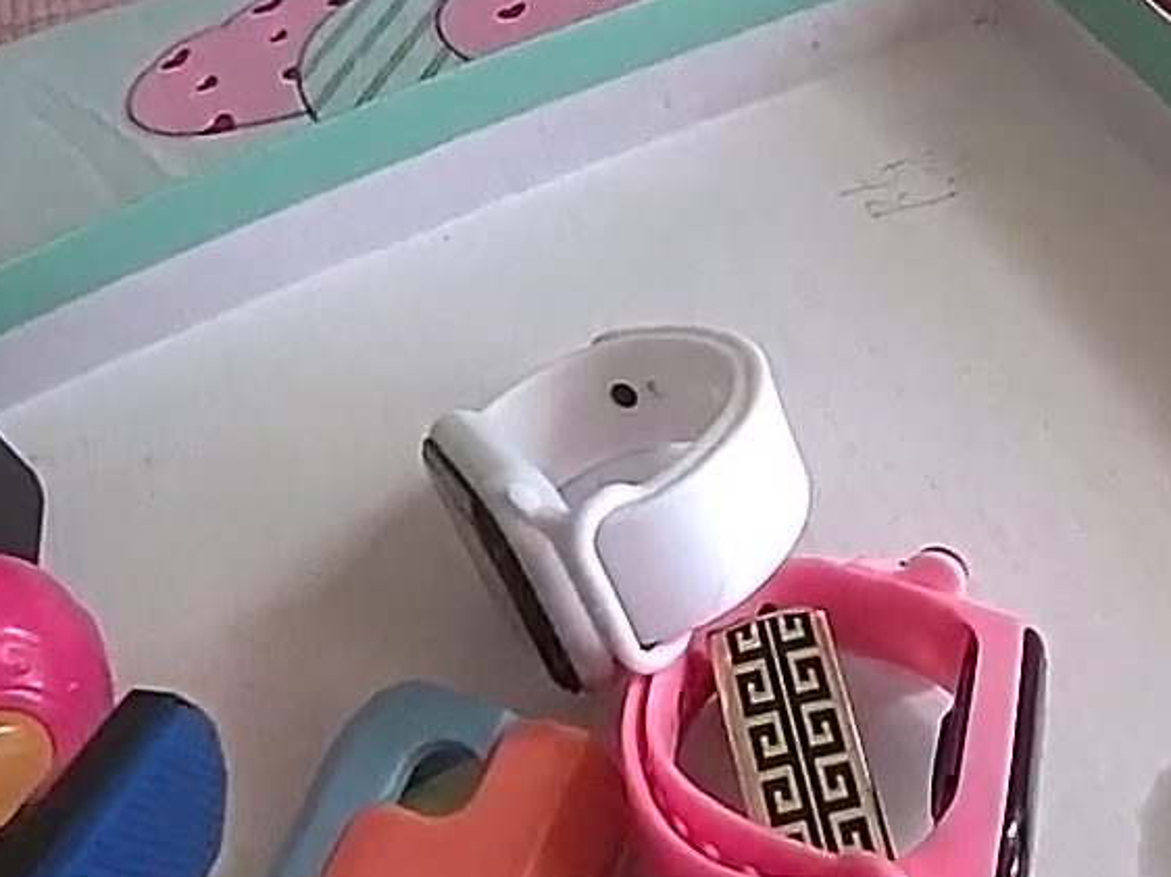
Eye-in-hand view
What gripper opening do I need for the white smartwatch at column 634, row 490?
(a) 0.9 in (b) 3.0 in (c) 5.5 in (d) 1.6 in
d
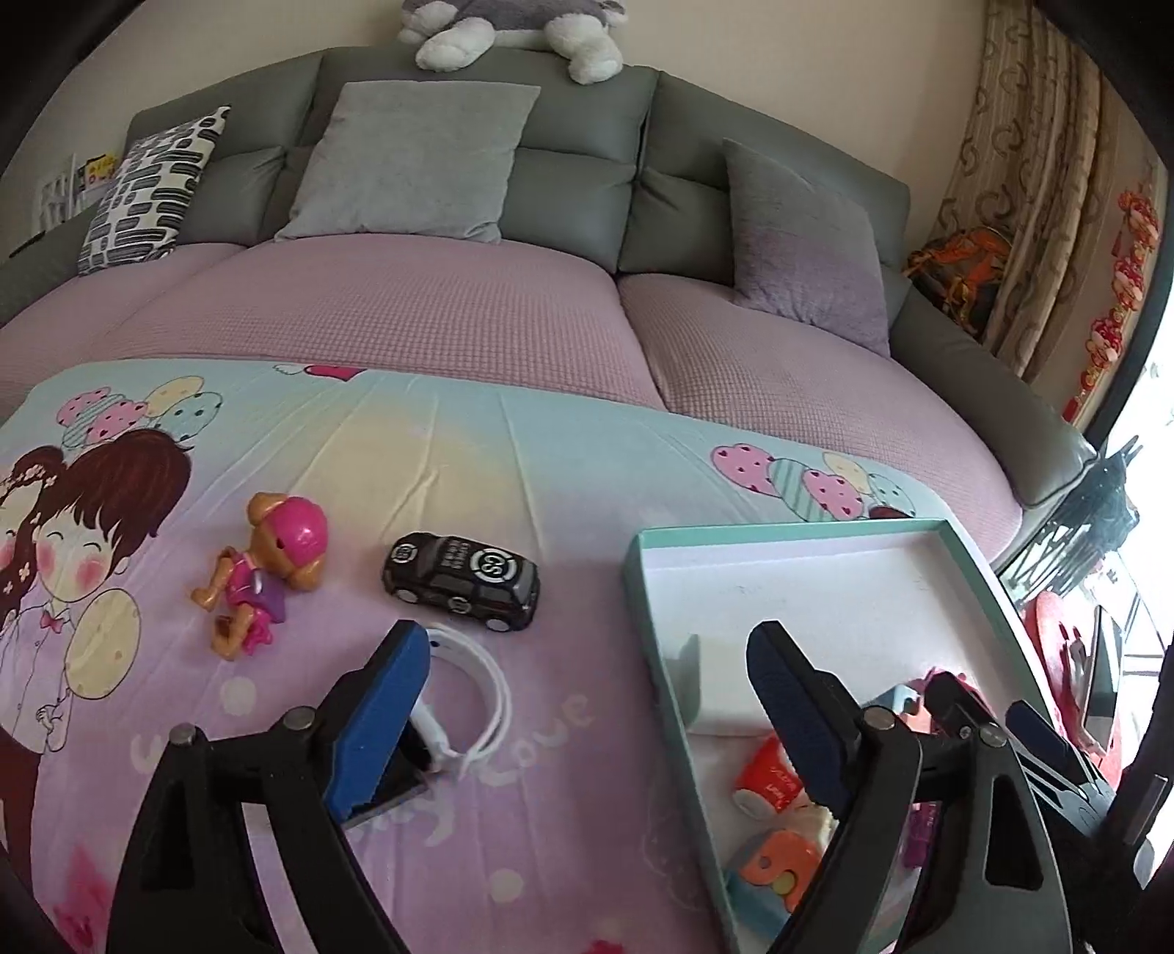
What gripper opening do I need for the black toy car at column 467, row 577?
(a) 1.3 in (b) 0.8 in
a
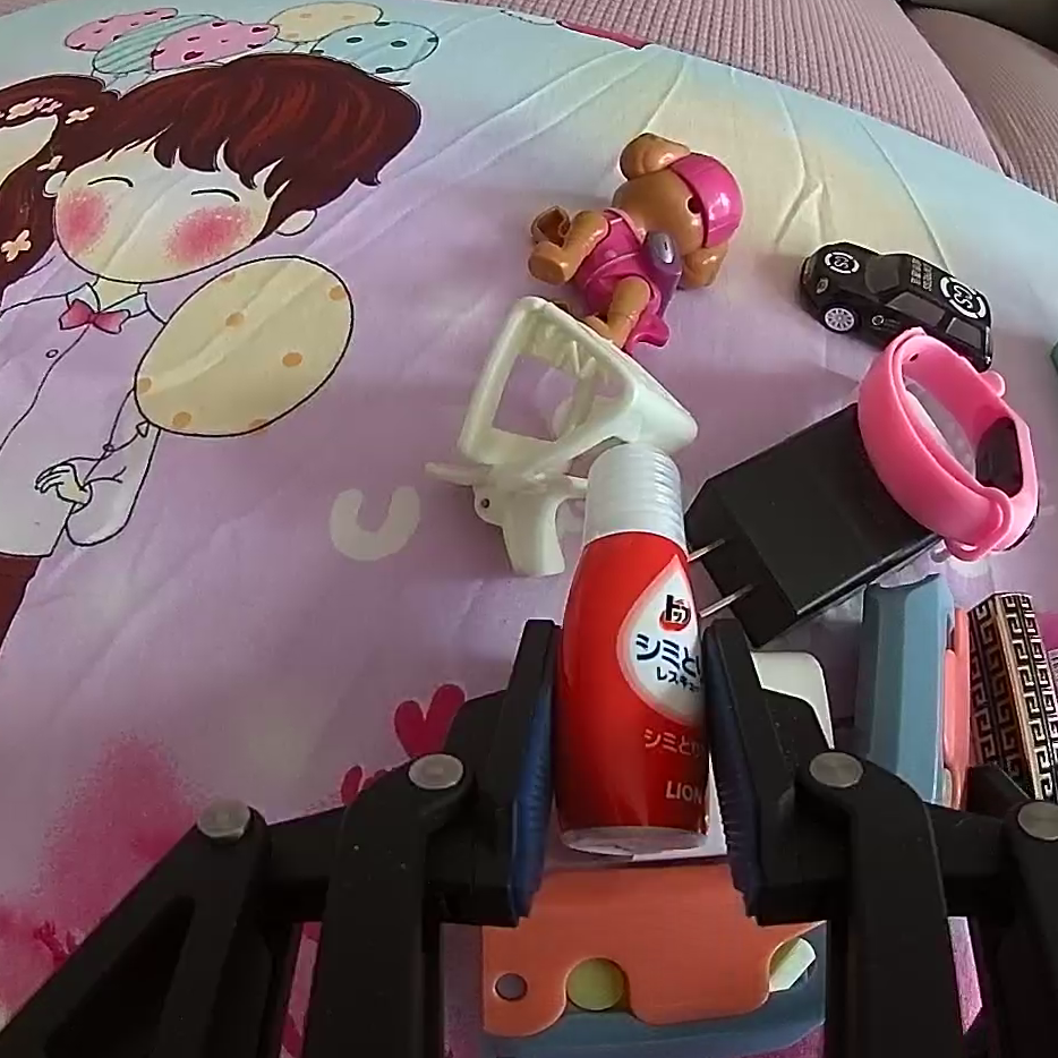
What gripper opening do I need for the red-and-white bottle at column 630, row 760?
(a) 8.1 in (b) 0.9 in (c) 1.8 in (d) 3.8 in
b
